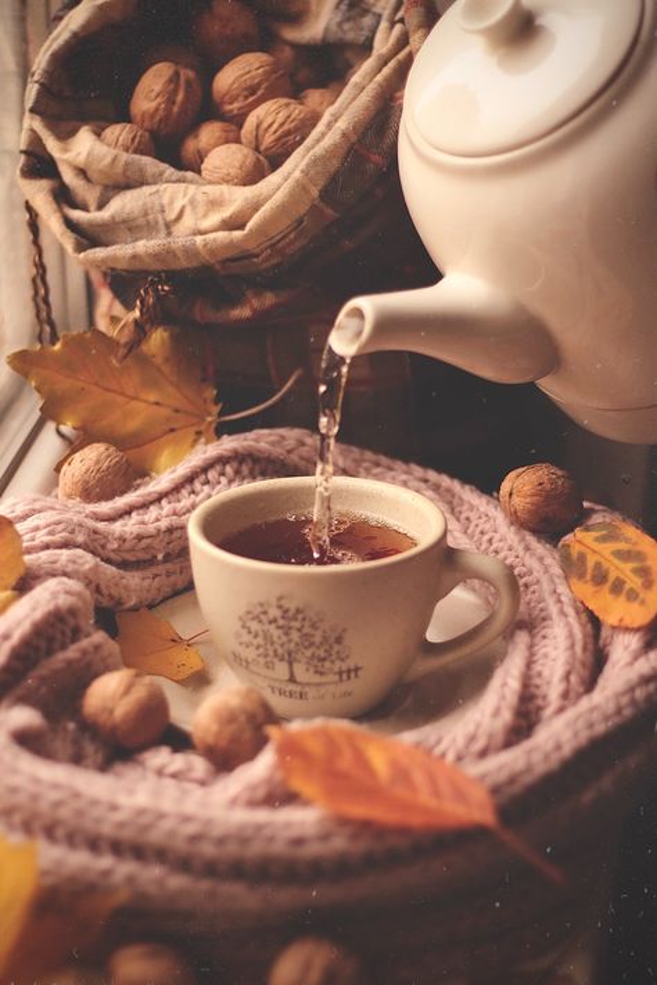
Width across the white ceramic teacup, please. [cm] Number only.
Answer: 8.7
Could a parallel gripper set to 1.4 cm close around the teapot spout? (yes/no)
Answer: no
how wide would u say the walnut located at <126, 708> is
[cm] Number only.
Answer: 3.0
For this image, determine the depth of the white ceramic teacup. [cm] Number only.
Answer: 49.0
